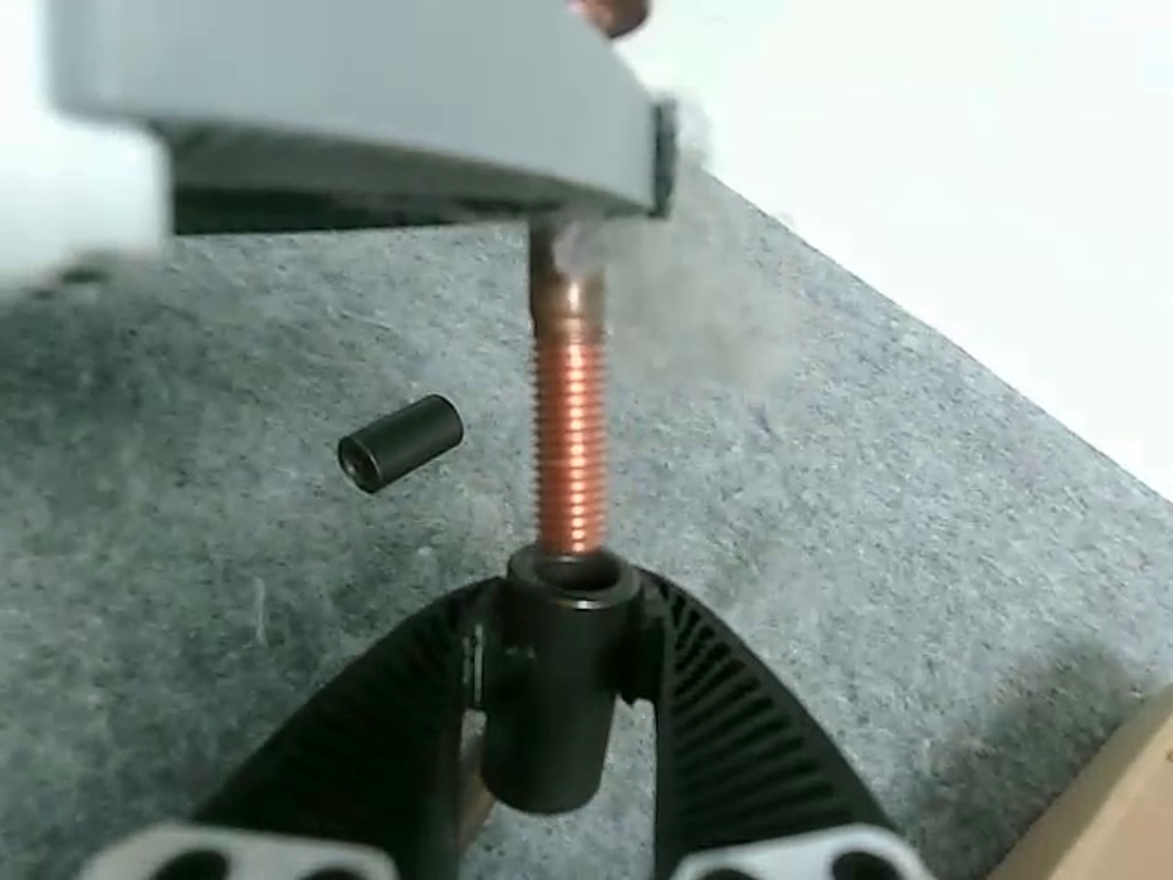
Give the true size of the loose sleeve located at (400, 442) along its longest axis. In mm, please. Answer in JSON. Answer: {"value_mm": 37}
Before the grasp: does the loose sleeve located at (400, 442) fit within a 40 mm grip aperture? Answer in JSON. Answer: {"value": true}
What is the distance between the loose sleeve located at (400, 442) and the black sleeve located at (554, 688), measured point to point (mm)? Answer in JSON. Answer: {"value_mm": 137}
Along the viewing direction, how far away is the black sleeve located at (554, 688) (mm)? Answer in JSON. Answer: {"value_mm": 115}
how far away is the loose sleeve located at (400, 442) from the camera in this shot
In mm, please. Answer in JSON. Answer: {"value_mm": 236}
